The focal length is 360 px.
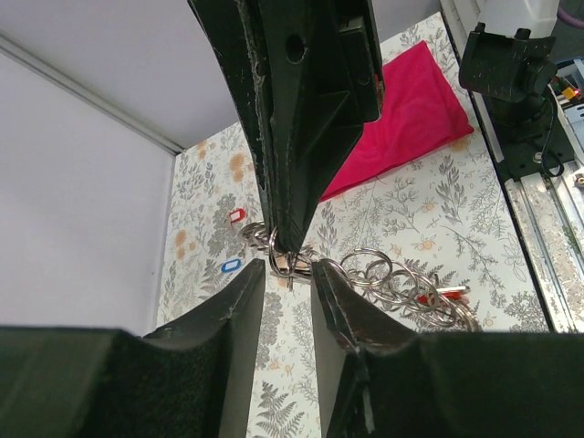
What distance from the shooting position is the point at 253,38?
0.133m

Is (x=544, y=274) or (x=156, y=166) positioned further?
(x=156, y=166)

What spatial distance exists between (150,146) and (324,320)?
96.9 centimetres

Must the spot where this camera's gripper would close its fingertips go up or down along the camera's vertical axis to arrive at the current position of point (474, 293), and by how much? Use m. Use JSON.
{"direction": "down", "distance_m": 0.069}

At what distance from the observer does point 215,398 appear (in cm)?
6.0

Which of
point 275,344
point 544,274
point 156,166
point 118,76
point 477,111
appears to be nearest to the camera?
point 544,274

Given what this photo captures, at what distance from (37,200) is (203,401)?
0.782 meters

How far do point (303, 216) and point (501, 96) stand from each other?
0.364m

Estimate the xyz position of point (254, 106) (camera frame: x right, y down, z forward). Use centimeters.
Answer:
(-1.6, -4.8, 14.4)

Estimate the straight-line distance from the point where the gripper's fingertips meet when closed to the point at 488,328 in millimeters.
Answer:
377

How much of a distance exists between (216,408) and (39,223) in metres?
0.761

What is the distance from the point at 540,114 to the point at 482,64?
12.6cm

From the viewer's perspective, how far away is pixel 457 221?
0.486 metres

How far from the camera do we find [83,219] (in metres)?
0.737

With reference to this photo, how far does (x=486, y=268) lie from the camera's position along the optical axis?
1.462 ft

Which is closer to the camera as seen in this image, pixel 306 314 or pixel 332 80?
pixel 332 80

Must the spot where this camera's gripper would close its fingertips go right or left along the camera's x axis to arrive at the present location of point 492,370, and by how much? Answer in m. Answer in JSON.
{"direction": "right", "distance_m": 0.021}

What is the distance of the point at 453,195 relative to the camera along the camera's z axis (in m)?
0.501

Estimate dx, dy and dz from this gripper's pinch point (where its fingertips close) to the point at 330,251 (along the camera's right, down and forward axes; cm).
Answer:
(6.4, 2.7, 43.6)

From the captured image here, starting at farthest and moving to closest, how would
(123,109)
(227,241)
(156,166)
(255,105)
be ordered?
(156,166) → (123,109) → (227,241) → (255,105)

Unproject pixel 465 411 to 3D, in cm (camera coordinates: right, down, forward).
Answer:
(1.4, 1.5, 2.9)

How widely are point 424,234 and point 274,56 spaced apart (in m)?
0.428

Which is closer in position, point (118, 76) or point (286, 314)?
point (286, 314)

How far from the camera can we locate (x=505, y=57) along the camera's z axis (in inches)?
14.70

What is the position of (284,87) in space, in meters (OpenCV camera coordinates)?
(-0.004, -0.052, 0.135)

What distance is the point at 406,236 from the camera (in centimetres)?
52.0

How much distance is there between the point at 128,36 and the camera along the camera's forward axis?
708 millimetres
